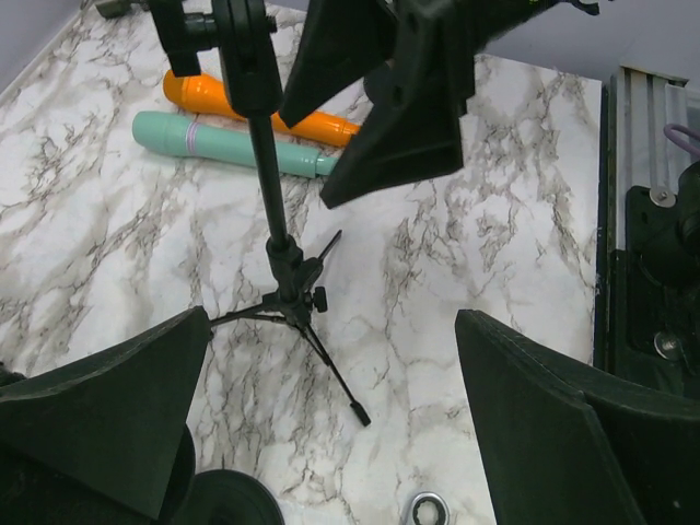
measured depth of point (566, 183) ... 499 millimeters
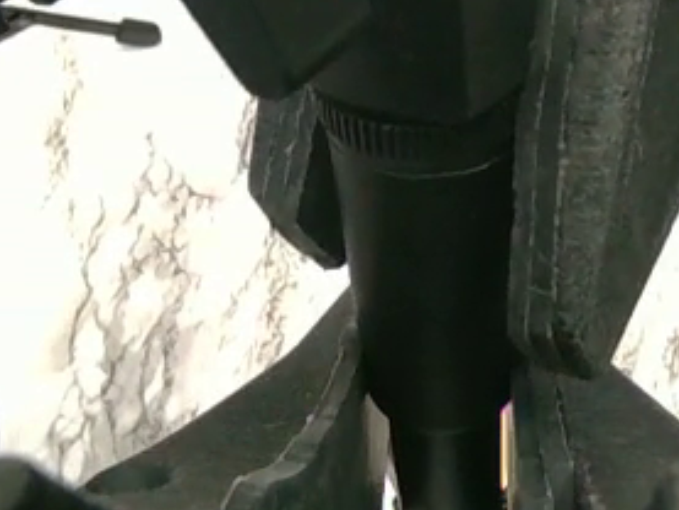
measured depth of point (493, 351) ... 102 millimeters
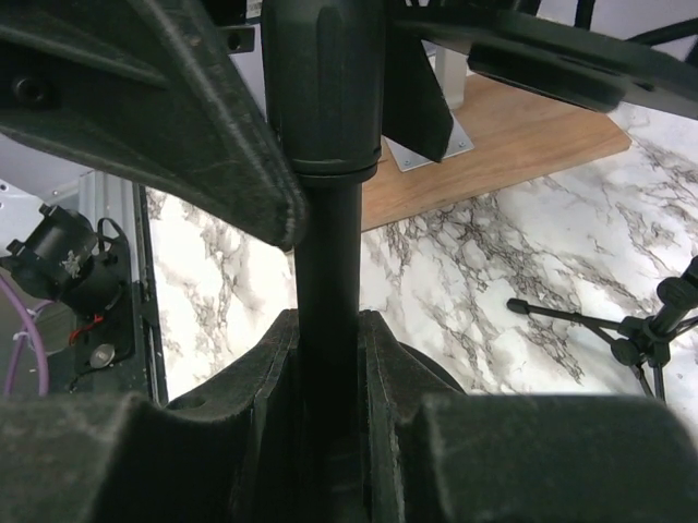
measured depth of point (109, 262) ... 575 millimeters
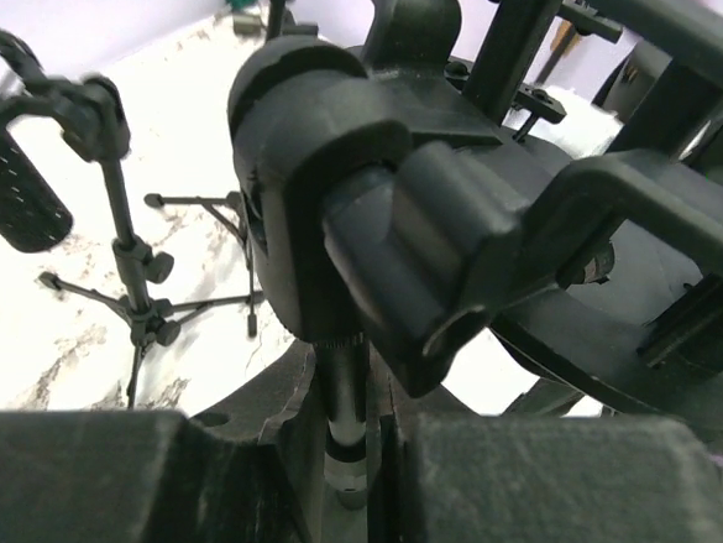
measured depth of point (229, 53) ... 692 millimeters
